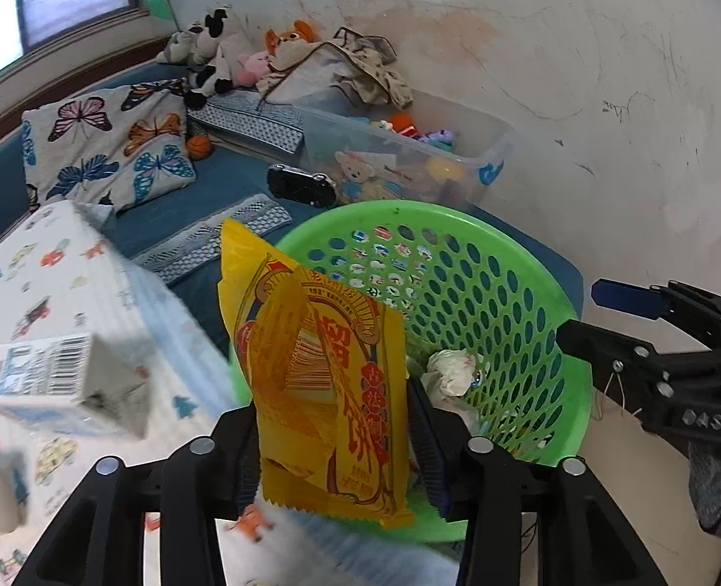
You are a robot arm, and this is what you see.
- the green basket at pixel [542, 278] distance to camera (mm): 262
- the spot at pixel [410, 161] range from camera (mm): 573
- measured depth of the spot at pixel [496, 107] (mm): 648
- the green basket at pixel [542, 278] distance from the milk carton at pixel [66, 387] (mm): 342
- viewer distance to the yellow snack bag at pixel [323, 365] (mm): 101
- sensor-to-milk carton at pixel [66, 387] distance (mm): 102
